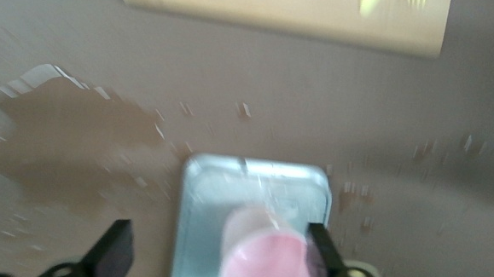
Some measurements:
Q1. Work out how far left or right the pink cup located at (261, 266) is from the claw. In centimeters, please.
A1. Roughly 2.4 cm right.

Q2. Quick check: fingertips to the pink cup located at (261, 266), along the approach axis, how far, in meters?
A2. That'd be 0.053 m.

